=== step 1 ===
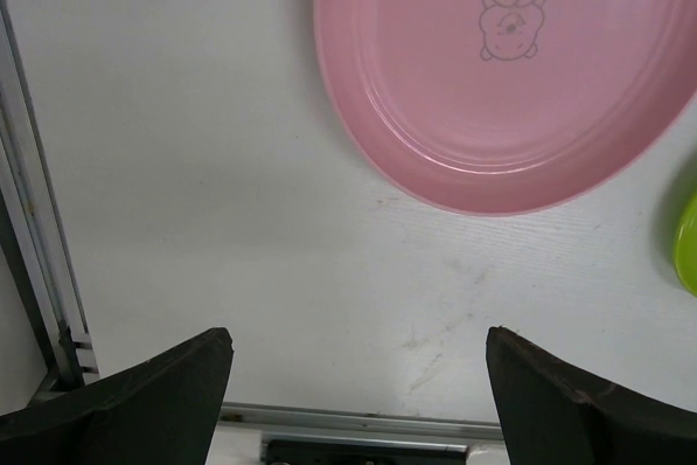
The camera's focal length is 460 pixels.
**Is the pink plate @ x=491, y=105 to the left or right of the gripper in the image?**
Right

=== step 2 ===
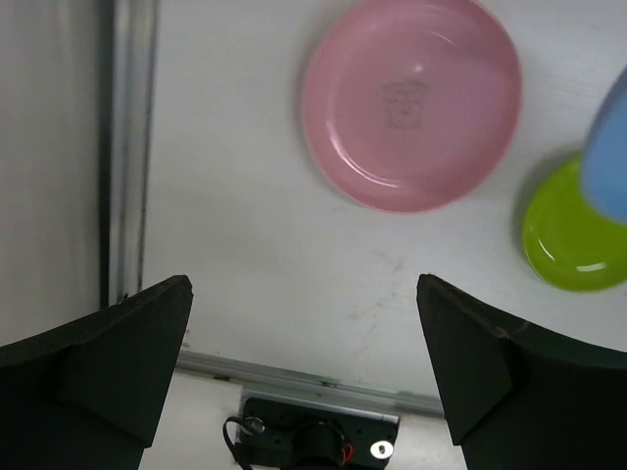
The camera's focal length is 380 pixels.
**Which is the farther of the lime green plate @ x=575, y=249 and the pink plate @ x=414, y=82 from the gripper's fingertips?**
The lime green plate

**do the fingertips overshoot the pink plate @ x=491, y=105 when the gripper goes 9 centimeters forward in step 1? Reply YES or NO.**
NO

